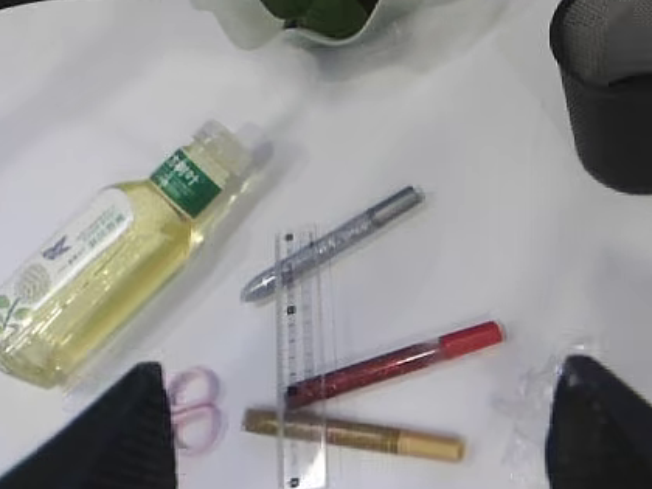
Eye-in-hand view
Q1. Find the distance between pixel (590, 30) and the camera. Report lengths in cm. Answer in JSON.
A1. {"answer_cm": 40.5}

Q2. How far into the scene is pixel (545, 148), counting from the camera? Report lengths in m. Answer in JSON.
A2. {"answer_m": 0.457}

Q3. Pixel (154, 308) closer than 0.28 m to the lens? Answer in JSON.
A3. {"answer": false}

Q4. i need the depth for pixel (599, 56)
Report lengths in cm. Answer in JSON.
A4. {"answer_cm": 42.5}

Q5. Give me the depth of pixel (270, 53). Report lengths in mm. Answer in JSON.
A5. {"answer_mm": 590}

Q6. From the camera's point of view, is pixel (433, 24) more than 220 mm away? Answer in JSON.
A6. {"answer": true}

